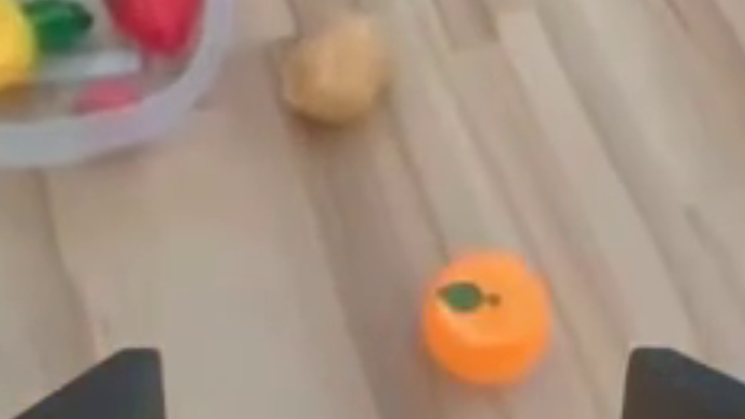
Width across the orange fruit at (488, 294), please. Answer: Somewhere near 5.0 centimetres.
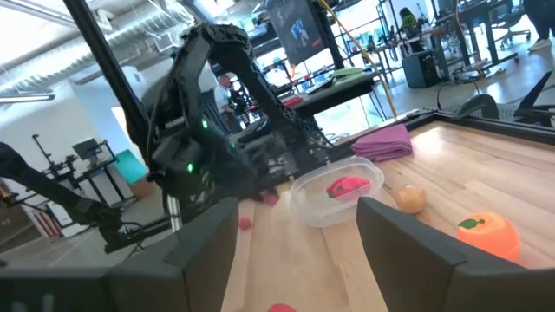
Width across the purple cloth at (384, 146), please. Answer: Somewhere near 12.4 centimetres.
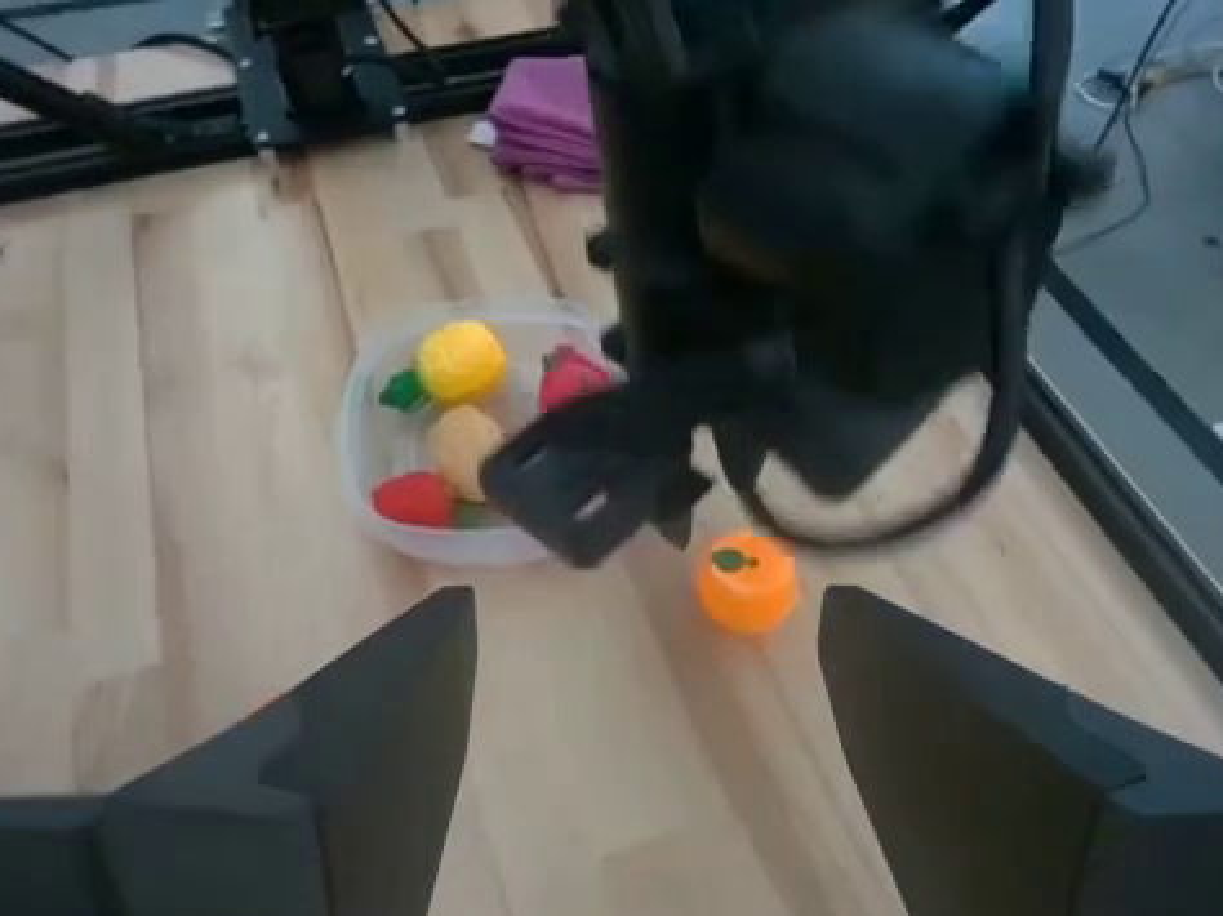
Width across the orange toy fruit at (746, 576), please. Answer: Somewhere near 5.2 centimetres.
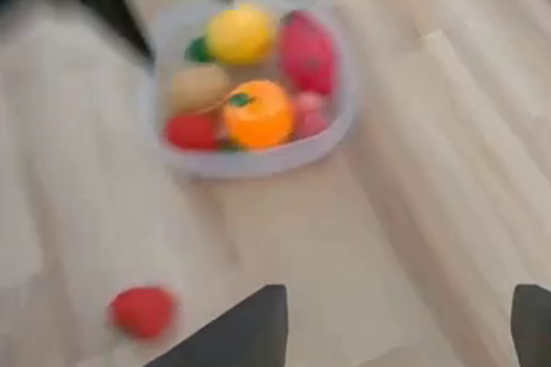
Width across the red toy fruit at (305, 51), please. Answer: Somewhere near 4.6 centimetres.
